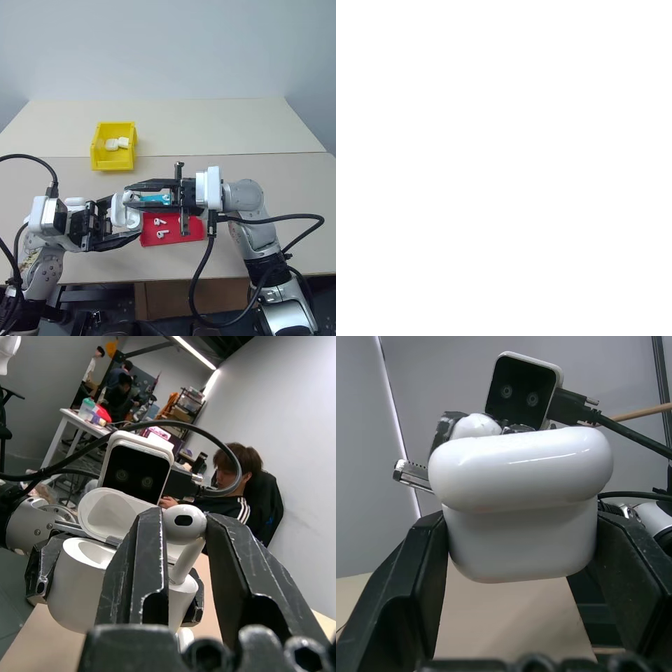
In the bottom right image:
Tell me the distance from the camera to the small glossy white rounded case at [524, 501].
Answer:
7.5 centimetres
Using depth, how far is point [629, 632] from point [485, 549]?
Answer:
4.5 centimetres
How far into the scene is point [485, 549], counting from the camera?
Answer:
8.7 centimetres
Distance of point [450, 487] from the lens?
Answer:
7.2 centimetres
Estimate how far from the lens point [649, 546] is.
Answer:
7.0 centimetres
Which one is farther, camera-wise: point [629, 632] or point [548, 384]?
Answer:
point [548, 384]
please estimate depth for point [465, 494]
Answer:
7.3 centimetres
